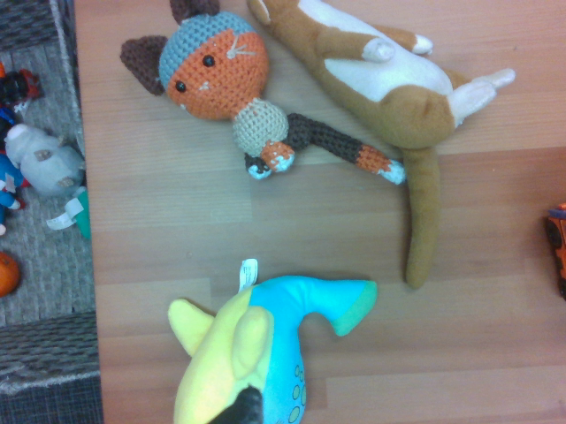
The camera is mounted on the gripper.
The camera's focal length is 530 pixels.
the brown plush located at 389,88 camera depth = 0.37 m
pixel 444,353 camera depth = 0.42 m
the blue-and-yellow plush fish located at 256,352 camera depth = 0.33 m
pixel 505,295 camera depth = 0.42 m
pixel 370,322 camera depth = 0.42 m
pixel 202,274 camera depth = 0.43 m
